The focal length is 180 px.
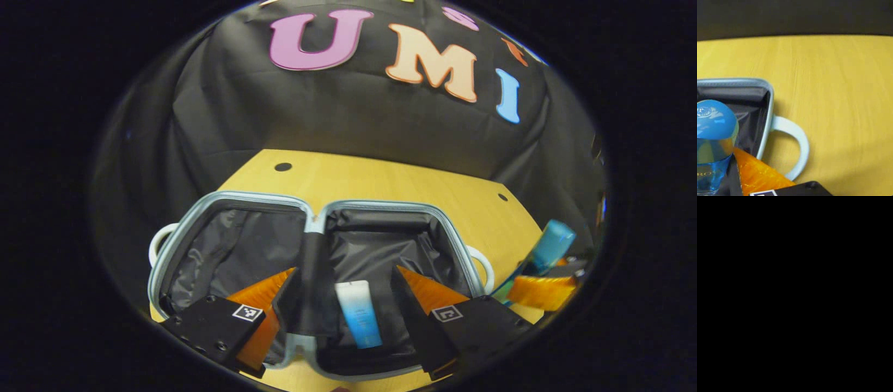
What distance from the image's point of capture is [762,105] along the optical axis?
33.5 cm

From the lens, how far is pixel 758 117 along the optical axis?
1.072 ft

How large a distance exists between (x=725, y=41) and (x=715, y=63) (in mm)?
162

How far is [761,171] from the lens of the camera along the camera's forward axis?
4.43 inches

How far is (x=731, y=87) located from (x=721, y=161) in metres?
0.25

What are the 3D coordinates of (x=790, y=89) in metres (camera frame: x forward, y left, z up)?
(0.418, 0.013, 0.024)

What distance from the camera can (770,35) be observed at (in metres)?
0.59

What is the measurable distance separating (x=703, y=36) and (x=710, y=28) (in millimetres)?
58

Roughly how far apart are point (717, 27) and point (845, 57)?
0.47 metres

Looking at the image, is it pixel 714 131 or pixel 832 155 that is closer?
pixel 714 131

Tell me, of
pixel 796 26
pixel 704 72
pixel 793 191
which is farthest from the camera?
pixel 796 26

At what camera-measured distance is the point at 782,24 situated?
55.6cm

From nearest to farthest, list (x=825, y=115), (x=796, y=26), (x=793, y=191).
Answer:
(x=793, y=191) → (x=825, y=115) → (x=796, y=26)

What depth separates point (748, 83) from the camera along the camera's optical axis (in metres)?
0.33

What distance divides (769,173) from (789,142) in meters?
0.21

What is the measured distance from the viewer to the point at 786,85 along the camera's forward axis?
42.7 centimetres

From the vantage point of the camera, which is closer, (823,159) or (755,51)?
(823,159)

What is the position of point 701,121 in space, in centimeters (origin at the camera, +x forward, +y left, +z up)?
(9.0, 5.4, -1.8)

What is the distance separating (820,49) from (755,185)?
52.2cm

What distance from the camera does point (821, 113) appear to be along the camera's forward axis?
0.37 meters

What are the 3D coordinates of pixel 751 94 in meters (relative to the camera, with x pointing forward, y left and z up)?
(0.333, 0.087, 0.008)

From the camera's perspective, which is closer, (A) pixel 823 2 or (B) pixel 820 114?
(B) pixel 820 114

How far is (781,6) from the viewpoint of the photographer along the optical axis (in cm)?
50.0
